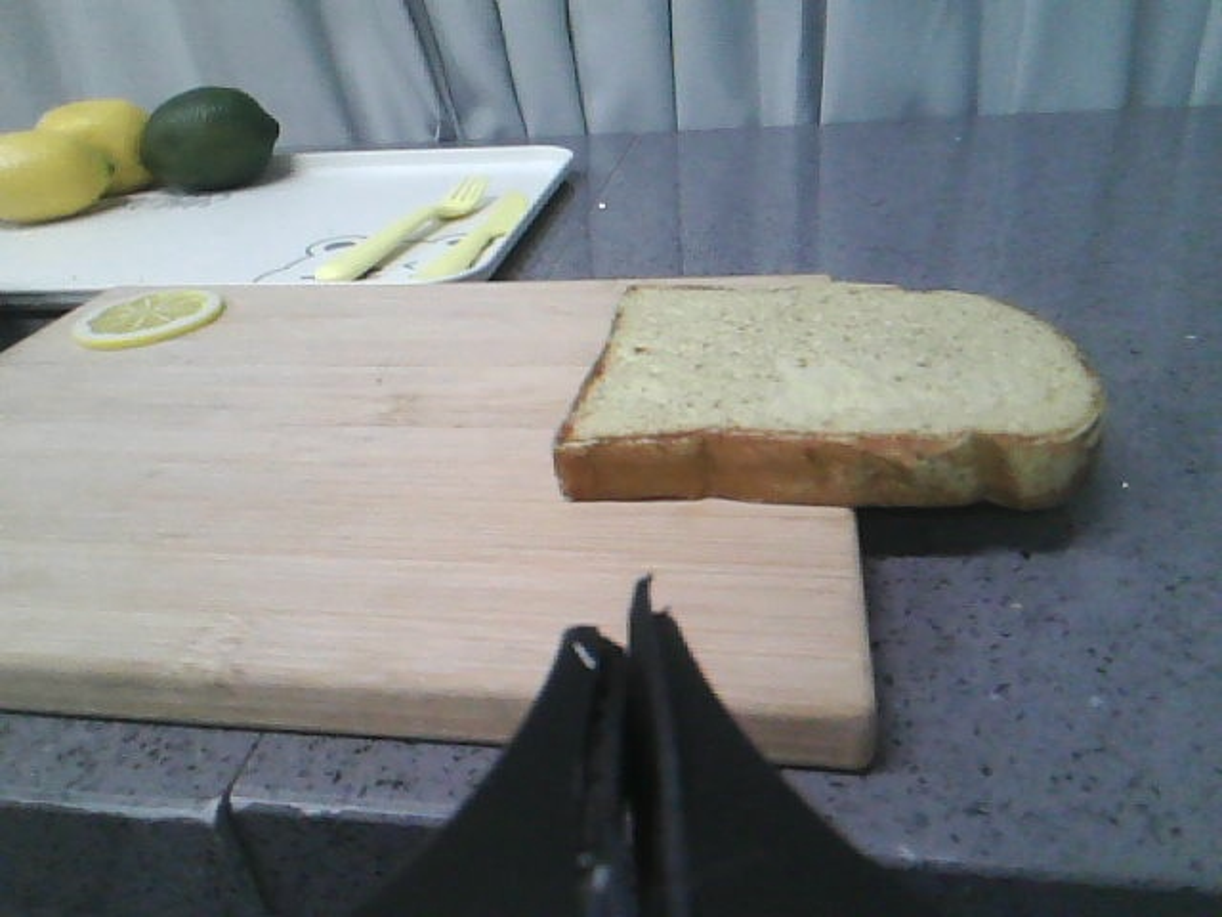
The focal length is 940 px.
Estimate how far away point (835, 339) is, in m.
0.288
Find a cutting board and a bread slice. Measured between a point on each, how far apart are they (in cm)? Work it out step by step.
Cutting board: at (287, 516), depth ≈ 25.8 cm
Bread slice: at (825, 392), depth ≈ 25.8 cm
Gap across the image ≈ 15.1 cm
Depth gap = 25.8 − 25.8 = 0.0 cm
Total distance = √(gap across the image² + depth gap²) = √(15.1² + 0.0²) = 15.1 cm
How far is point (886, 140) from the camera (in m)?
0.648
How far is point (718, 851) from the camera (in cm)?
6.9
